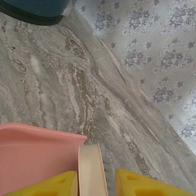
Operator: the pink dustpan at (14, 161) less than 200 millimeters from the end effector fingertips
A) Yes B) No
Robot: A
